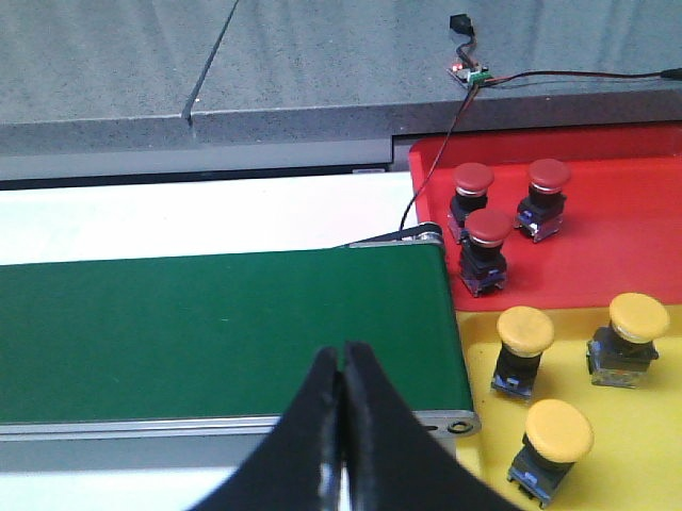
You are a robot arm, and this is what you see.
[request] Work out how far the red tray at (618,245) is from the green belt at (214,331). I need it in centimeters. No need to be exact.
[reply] Roughly 39 cm.
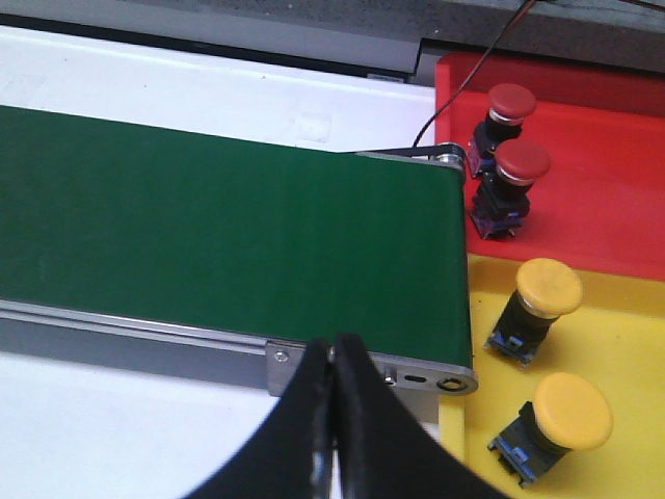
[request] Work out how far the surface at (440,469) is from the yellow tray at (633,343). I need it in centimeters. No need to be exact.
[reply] Roughly 35 cm.
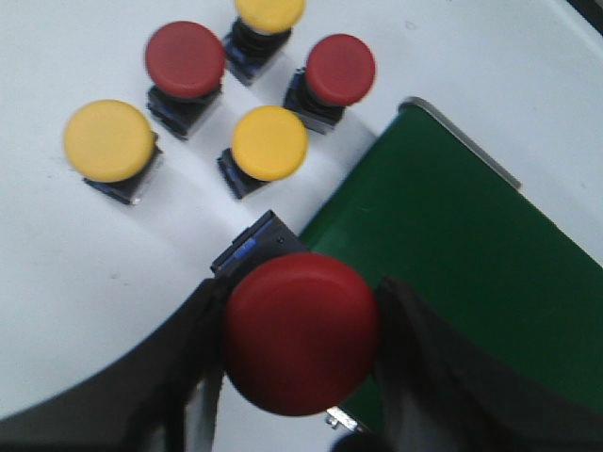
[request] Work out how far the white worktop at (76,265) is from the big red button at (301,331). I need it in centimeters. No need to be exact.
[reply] Roughly 21 cm.
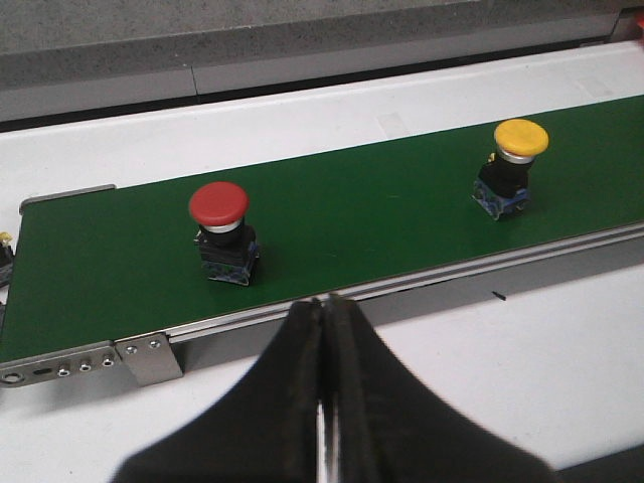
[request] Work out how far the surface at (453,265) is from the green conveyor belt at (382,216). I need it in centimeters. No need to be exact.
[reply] Roughly 7 cm.
